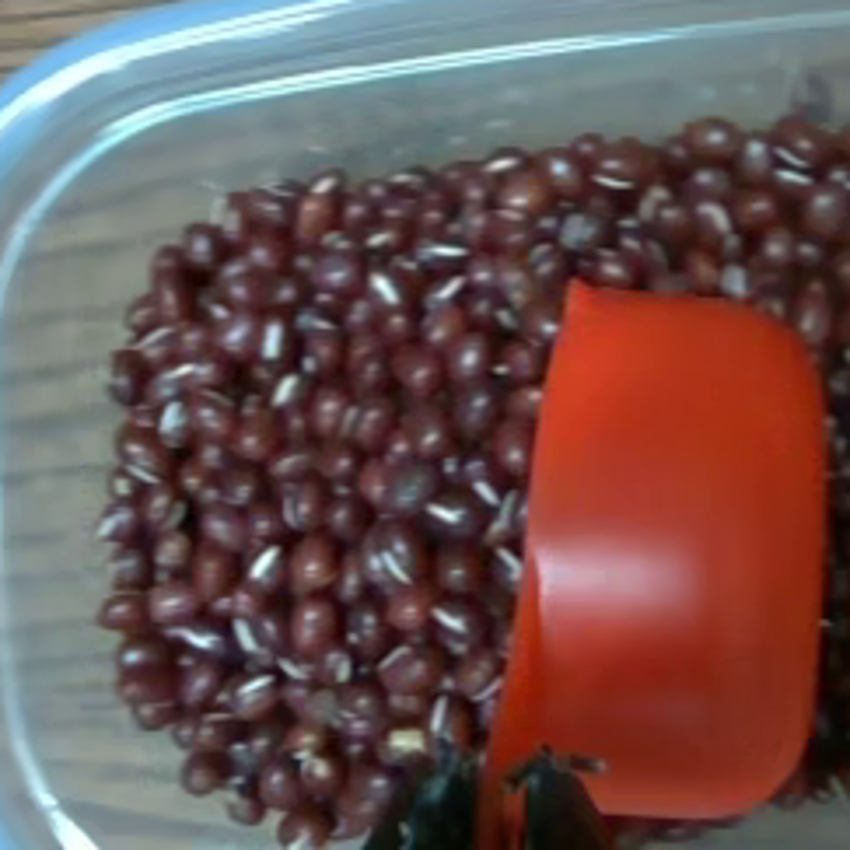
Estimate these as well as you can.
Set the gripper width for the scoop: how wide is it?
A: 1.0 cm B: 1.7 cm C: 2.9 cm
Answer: C
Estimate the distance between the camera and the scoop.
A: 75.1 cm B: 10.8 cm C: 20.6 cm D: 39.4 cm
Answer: B
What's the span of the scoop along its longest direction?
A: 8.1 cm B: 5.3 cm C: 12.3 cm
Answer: B
